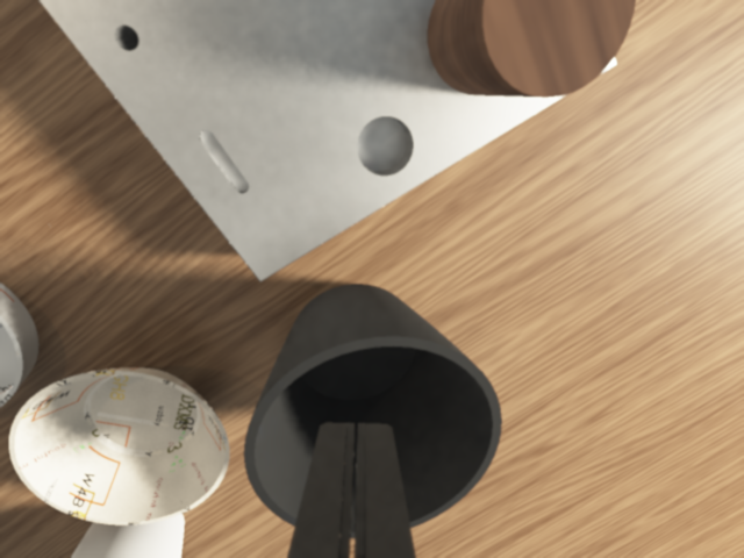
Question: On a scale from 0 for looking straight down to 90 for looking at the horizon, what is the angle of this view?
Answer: around 25 deg

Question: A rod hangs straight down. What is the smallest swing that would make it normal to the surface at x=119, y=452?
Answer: around 53 deg

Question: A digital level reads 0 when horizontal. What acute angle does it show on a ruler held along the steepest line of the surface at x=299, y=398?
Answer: around 78 deg

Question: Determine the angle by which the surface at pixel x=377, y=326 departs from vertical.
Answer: around 10 deg

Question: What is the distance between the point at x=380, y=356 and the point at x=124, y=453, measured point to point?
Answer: around 0.132 m

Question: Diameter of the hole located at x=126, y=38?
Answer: around 0.007 m

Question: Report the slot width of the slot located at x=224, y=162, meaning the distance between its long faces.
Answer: around 0.005 m

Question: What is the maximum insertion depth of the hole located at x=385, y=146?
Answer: around 0.011 m

